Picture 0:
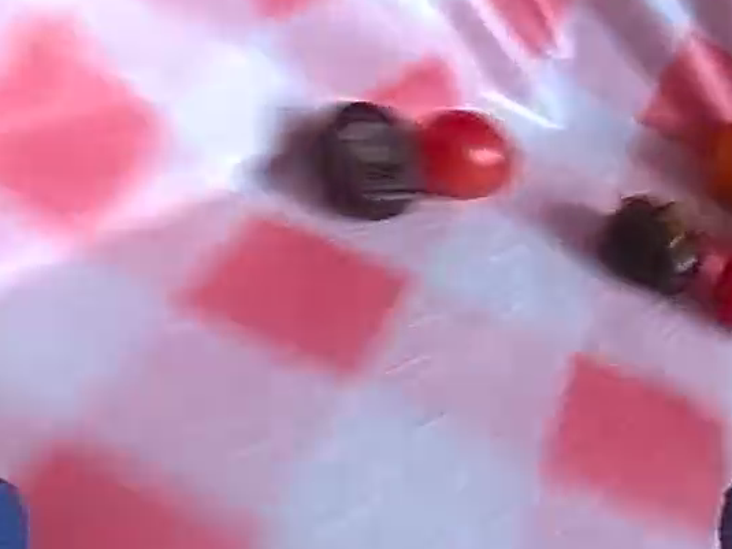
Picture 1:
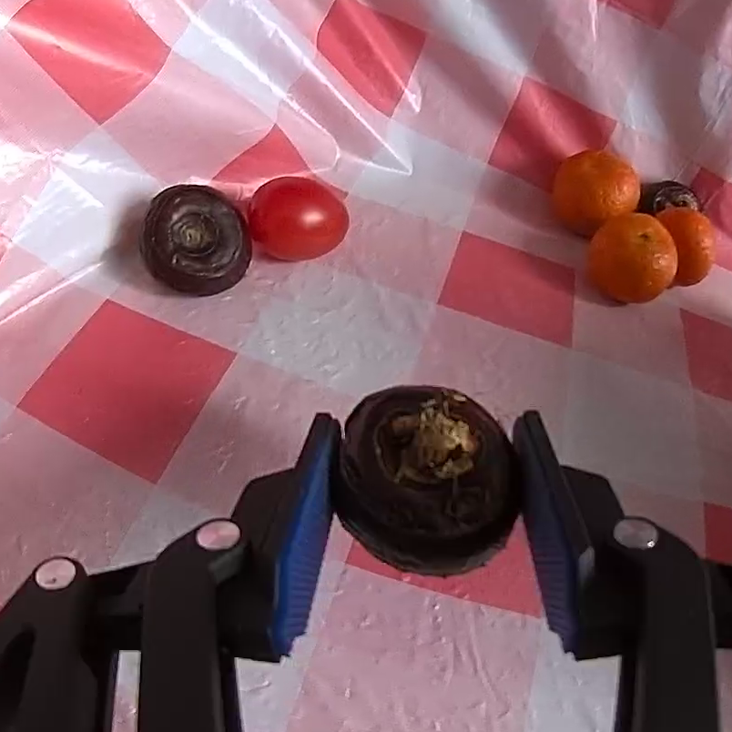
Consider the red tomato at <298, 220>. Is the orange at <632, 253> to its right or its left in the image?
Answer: right
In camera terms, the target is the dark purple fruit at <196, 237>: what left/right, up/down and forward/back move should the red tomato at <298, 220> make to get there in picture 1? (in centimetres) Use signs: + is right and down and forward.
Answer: (-3, 1, -2)
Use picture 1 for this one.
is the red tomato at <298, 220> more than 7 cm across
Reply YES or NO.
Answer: NO
